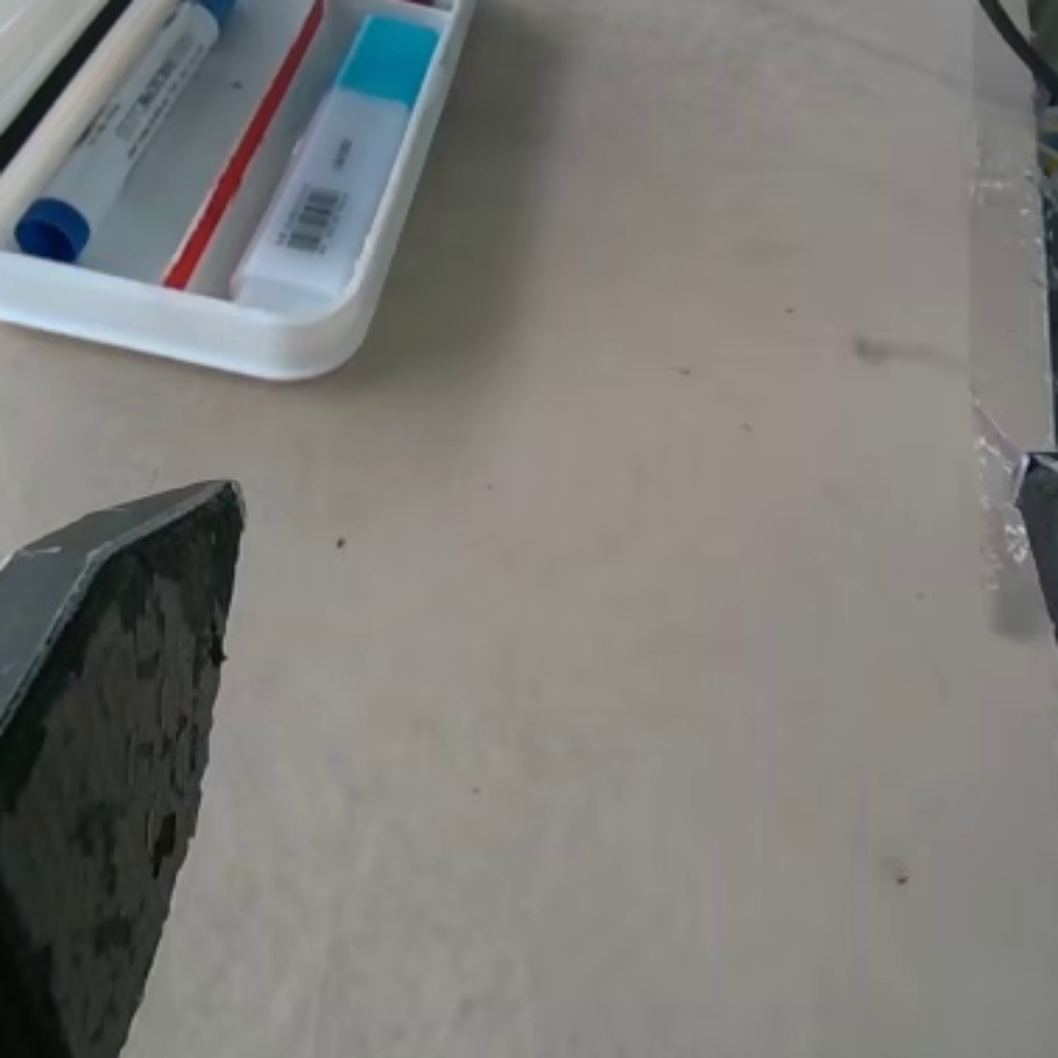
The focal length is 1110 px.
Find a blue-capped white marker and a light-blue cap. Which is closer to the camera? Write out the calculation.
Blue-capped white marker: at (82, 191), depth ~ 24.4 cm
Light-blue cap: at (386, 65), depth ~ 27.8 cm
Comparison: 24.4 < 27.8
Closer to the camera: blue-capped white marker
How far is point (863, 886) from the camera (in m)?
0.17
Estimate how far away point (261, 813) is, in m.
0.16
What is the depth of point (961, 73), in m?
0.36
